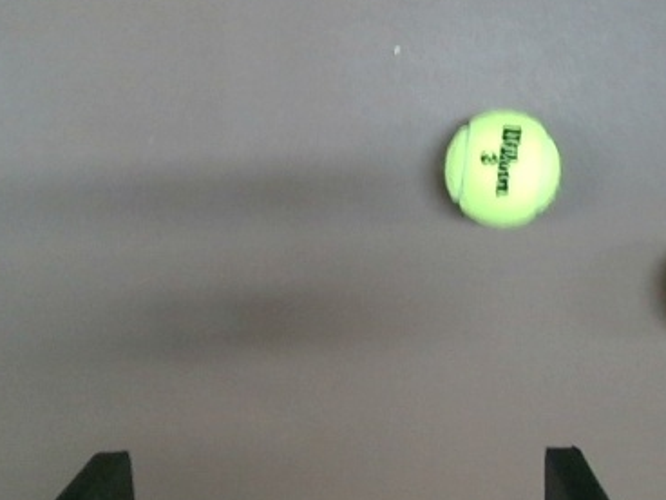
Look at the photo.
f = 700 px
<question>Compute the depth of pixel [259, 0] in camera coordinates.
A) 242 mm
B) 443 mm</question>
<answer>B) 443 mm</answer>
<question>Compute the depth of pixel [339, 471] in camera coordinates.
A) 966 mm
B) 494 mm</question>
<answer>B) 494 mm</answer>
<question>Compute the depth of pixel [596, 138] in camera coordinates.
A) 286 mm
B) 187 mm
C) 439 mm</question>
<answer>C) 439 mm</answer>
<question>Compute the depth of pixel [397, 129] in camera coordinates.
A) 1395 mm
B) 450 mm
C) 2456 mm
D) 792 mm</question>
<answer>B) 450 mm</answer>
